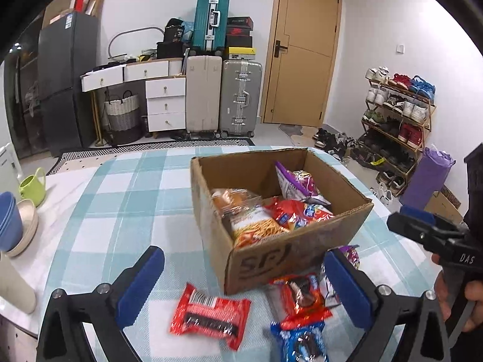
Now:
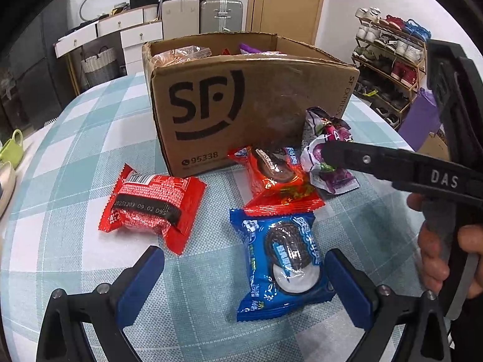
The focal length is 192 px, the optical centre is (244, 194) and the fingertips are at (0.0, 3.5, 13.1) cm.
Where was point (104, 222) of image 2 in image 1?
[176, 328]
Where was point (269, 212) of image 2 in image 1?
[296, 325]
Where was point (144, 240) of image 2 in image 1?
[207, 340]
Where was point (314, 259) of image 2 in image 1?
[322, 353]
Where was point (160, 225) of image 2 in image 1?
[226, 336]
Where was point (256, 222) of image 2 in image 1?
[289, 333]
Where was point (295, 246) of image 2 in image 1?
[312, 346]
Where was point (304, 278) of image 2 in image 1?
out of view
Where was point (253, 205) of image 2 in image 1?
[286, 321]
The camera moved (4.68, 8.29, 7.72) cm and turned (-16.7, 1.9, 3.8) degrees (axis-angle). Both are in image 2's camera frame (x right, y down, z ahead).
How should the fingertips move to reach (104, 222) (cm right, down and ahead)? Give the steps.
Same point in image 1: (176, 328)
Lens distortion: too large to triangulate
Depth by eye ≈ 13.7 cm
Right of the camera ≈ -12.5 cm
Down from the camera ≈ 2.5 cm
From the fingertips = (right, down, depth) − fingertips = (-12.5, 2.5, 13.7) − (0.0, 3.5, 13.1) = (-12.5, -1.0, 0.6) cm
Between the fingers? no
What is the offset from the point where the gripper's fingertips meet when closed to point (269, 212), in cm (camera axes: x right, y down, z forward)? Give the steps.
Same point in image 1: (296, 325)
Lens distortion: too large to triangulate
Depth by eye ≈ 15.0 cm
Right of the camera = (x − centre x) × depth / focal length = (269 − 244) × 15.0 / 192 = 2.0 cm
Down from the camera = (y − centre y) × depth / focal length = (212 − 194) × 15.0 / 192 = 1.4 cm
From the fingertips = (right, down, depth) − fingertips = (2.0, 1.4, 15.0) − (0.0, 3.5, 13.1) = (2.0, -2.1, 1.9) cm
Between the fingers? no
